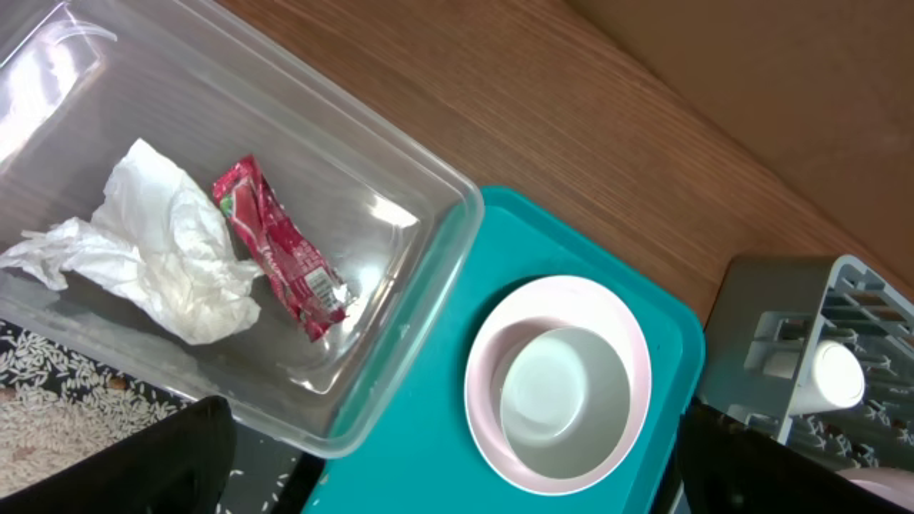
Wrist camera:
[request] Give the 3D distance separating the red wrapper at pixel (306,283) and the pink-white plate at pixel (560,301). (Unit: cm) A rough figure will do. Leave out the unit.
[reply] 22
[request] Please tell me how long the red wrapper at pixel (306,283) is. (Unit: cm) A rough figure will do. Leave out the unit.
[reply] 13
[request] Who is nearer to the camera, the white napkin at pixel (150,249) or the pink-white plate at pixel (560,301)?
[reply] white napkin
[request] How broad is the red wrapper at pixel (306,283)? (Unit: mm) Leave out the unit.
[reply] 34
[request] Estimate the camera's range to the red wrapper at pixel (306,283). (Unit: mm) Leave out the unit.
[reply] 321
